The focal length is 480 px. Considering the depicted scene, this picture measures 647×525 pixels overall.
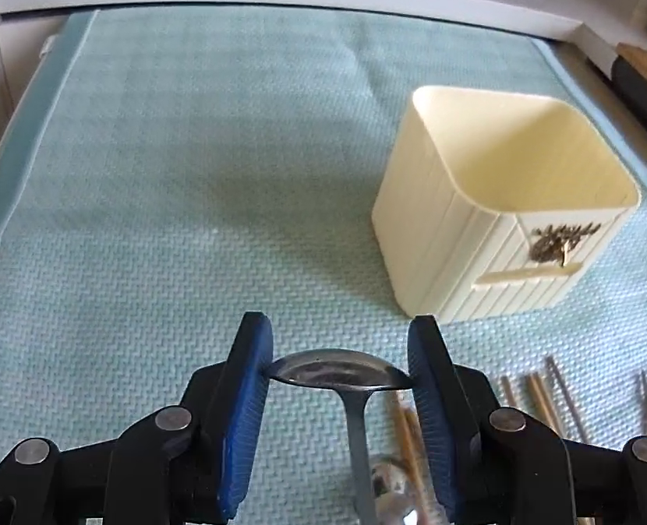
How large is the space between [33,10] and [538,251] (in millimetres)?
740

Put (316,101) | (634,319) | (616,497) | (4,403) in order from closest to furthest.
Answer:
(616,497)
(4,403)
(634,319)
(316,101)

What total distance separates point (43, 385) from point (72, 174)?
0.20 metres

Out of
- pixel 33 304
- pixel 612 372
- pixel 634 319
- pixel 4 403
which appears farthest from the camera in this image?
pixel 634 319

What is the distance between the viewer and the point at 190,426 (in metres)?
0.08

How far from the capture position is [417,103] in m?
0.32

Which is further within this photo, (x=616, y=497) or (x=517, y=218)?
(x=517, y=218)

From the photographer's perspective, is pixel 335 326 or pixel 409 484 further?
pixel 335 326

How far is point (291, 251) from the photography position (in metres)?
0.37

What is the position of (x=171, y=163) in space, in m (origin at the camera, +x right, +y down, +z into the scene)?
(-0.138, -0.088, 0.415)

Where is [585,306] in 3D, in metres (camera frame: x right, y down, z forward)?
(0.233, 0.045, 0.385)

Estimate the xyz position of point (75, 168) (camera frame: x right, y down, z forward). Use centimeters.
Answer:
(-22.7, -8.0, 39.2)

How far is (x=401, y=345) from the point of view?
0.34m

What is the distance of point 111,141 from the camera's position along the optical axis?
16.56 inches

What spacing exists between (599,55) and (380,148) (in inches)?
20.86

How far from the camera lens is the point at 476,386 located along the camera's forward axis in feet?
0.30

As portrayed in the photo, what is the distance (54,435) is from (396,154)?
1.003 ft

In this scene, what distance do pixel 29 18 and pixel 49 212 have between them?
17.47 inches

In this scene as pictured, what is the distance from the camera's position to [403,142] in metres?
0.33

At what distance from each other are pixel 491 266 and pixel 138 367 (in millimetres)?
238

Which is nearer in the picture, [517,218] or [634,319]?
[517,218]

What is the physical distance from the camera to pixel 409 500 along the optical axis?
27.1 cm

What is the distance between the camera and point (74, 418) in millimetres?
267
